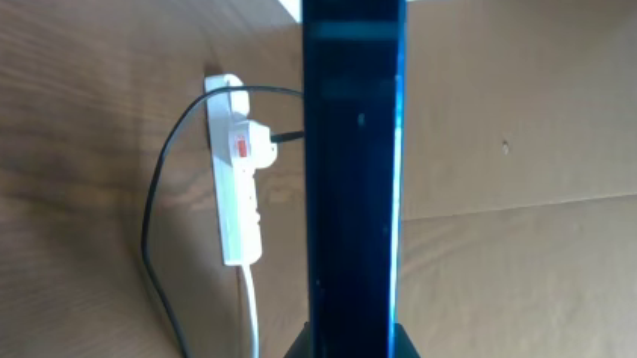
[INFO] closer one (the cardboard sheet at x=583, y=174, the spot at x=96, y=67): The spot at x=96, y=67.
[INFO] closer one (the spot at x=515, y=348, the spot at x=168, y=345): The spot at x=168, y=345.
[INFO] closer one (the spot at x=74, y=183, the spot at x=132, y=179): The spot at x=74, y=183.
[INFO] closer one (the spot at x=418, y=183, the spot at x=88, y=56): The spot at x=88, y=56.
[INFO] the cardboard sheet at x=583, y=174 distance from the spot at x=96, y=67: 808 mm.
